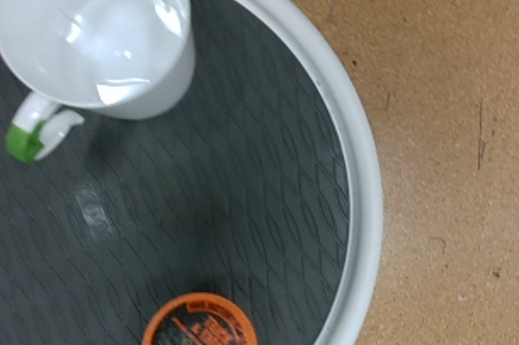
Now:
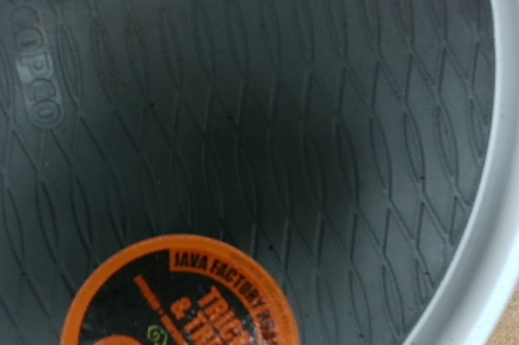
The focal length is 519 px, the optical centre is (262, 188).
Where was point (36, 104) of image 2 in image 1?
[98, 235]
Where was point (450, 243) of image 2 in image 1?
[338, 269]
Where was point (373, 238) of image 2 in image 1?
[296, 274]
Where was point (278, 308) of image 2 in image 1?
[242, 320]
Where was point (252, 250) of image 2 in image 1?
[230, 292]
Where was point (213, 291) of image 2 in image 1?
[210, 317]
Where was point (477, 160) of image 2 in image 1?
[345, 220]
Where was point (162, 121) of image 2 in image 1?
[168, 231]
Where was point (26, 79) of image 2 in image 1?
[90, 222]
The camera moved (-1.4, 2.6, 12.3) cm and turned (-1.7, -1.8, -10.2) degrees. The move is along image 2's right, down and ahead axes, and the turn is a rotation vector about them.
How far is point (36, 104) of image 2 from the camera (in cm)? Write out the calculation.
Same point in image 1: (98, 235)
Lens distortion: small
Corrected for the turn = (98, 235) rotated by (1.7, 1.8, 10.2) degrees = (112, 191)
Parallax in y = 191 - 104 = 87 px
Pixels from centre = 191 - 188 = 3 px
Depth = (focal length * move down - pixels from centre * move ahead) / parallax = (519 * 2.6 - 3 * 12.3) / 87 = (1349.4 - 36.9) / 87 = 1312.5 / 87 = 15.1 cm
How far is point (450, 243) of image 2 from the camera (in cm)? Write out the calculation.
Same point in image 1: (338, 269)
Lens distortion: small
Corrected for the turn = (338, 269) rotated by (1.7, 1.8, 10.2) degrees = (340, 267)
Parallax in x = 340 - 450 = -110 px
Pixels from centre = 340 - 262 = 78 px
Depth = (focal length * move right - pixels from centre * move ahead) / parallax = (519 * (-1.4) - 78 * 12.3) / (-110) = (-726.6 - 959.4) / (-110) = -1686 / (-110) = 15.3 cm
